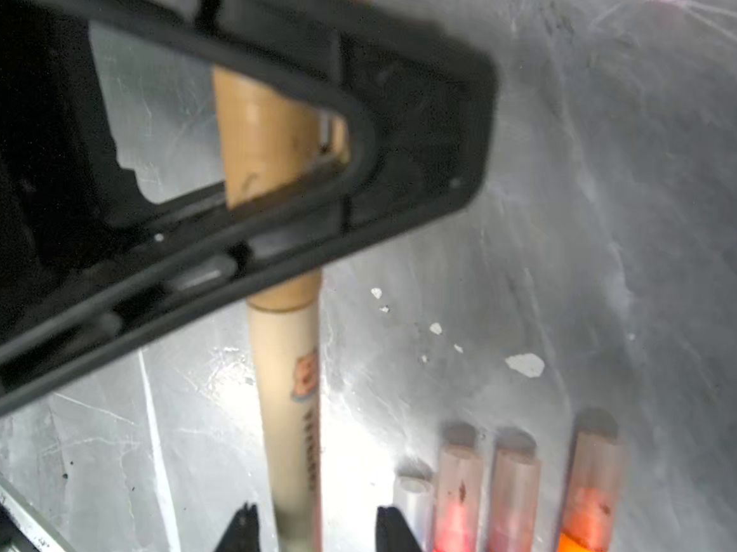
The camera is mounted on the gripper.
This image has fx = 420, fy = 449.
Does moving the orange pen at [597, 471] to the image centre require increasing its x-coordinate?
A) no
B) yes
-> A
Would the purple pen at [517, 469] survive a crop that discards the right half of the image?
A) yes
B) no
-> B
